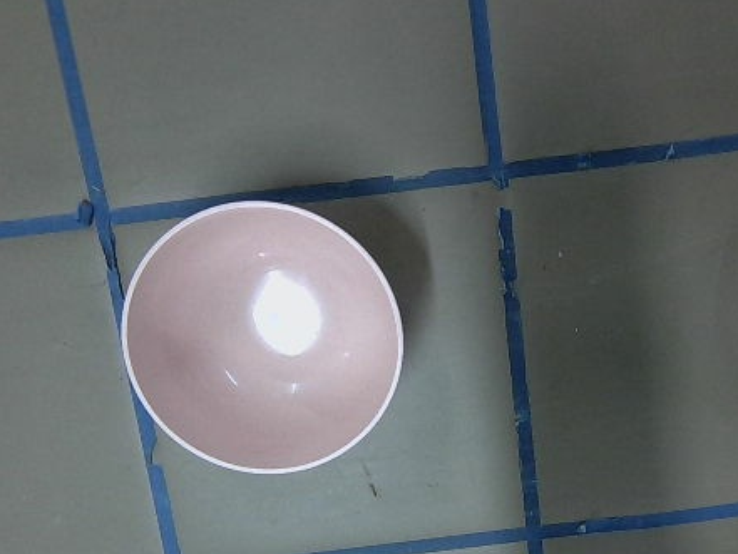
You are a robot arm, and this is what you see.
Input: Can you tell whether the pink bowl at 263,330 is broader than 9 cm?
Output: Yep
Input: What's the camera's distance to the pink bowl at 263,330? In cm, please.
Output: 47.2
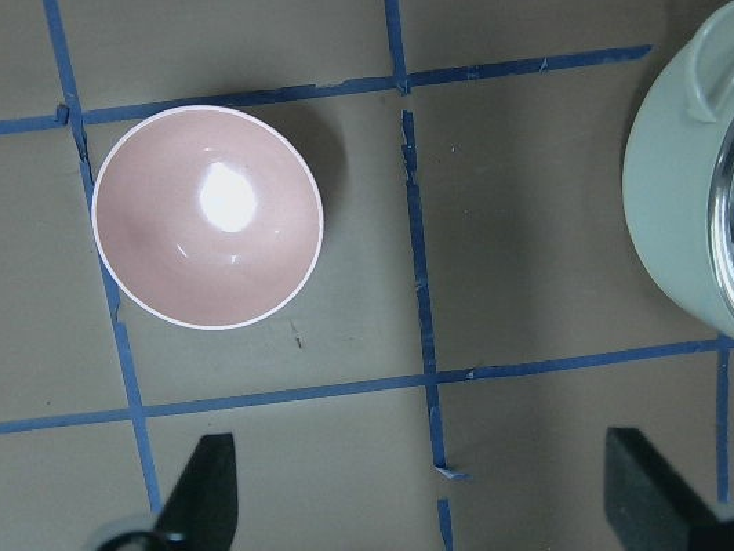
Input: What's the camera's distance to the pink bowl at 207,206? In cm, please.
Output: 47.2
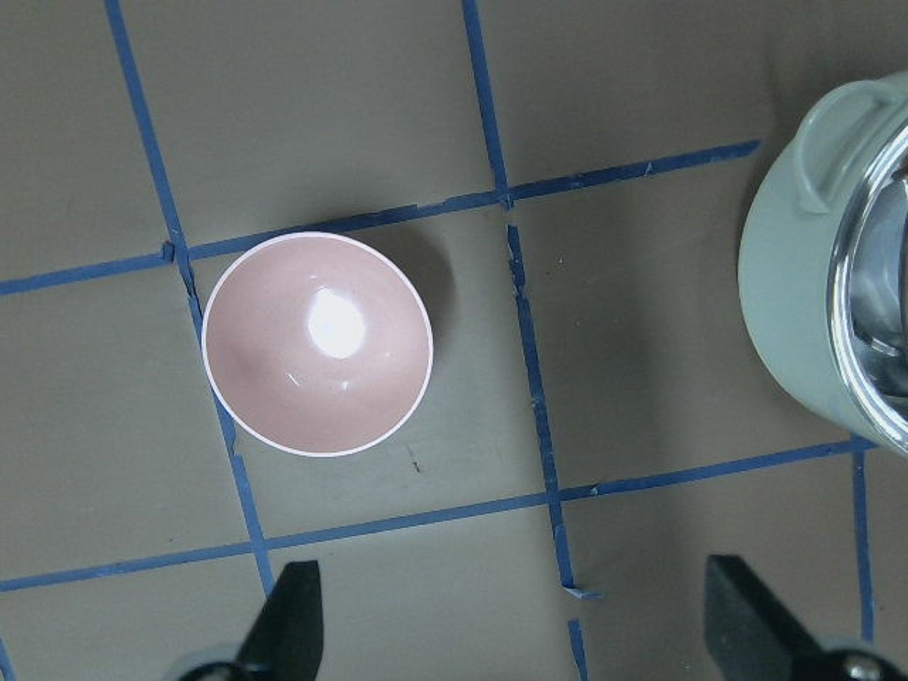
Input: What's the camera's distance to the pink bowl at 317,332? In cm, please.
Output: 48.2
